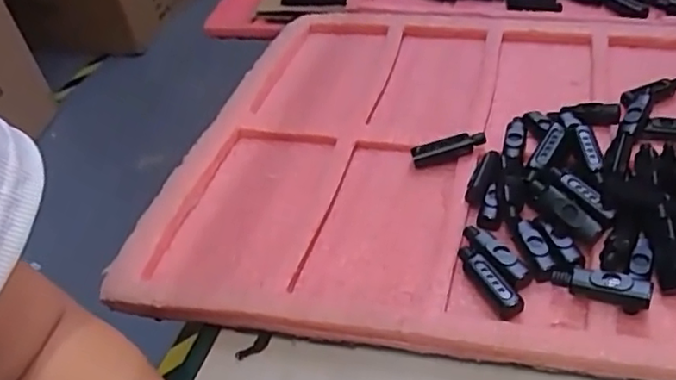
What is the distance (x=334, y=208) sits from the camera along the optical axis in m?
0.45

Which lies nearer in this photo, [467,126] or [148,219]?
[148,219]

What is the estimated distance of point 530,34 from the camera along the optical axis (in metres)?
0.59

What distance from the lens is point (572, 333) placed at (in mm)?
336

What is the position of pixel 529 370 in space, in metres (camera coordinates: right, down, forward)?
(0.107, 0.101, 0.344)

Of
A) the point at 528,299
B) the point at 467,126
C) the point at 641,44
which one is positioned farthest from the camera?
the point at 641,44

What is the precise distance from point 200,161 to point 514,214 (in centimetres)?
23.8

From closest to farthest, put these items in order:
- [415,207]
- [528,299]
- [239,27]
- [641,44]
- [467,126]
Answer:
[528,299] < [415,207] < [467,126] < [641,44] < [239,27]

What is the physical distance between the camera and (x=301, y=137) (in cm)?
51.8

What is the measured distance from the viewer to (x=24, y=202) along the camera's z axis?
0.916 feet

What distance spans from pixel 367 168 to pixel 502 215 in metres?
0.12

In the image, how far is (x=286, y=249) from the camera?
42.1 cm

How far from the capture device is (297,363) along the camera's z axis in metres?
0.38

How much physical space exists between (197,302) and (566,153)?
0.27 metres

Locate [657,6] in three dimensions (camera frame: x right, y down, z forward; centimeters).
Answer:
(31.3, -18.2, 60.4)

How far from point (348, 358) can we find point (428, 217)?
0.376 ft

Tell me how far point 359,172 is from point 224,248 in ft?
0.38

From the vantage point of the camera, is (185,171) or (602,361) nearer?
(602,361)

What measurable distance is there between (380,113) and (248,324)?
21.7 cm

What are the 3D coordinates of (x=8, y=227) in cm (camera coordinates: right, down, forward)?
(-12.9, 1.5, 27.4)

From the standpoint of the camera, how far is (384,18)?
2.089 ft

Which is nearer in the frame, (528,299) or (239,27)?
(528,299)

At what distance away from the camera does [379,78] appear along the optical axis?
57.4 centimetres
